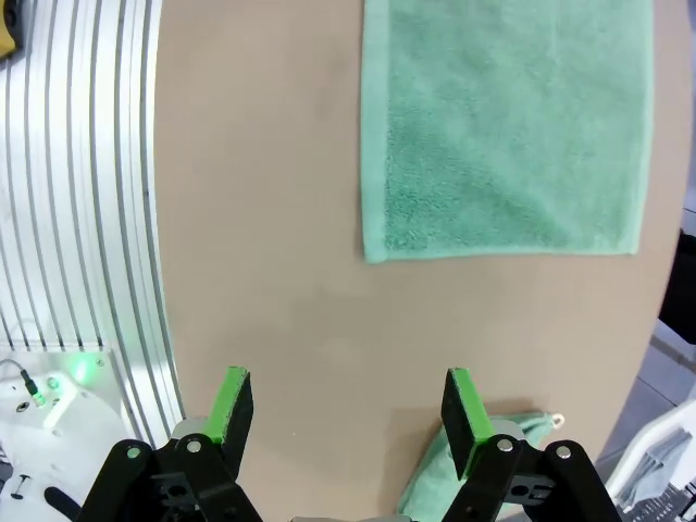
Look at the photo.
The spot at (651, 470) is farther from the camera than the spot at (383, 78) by 31.9 cm.
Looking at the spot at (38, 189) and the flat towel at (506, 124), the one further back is the spot at (38, 189).
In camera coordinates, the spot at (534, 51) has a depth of 27.3 cm.
